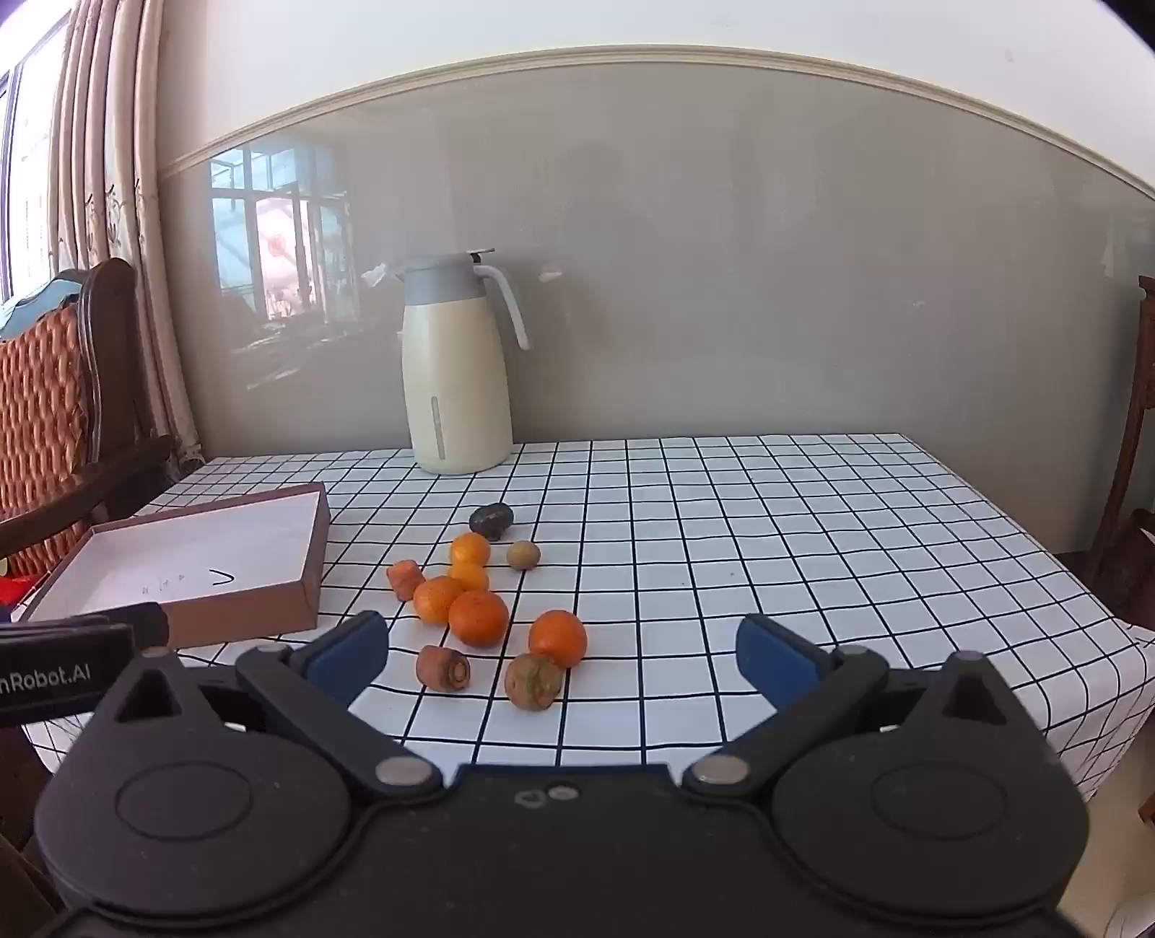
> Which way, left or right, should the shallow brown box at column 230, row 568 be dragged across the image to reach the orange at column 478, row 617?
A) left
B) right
B)
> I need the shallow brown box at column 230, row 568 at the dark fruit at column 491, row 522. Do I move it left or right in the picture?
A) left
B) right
B)
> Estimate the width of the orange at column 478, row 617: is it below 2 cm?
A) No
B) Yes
A)
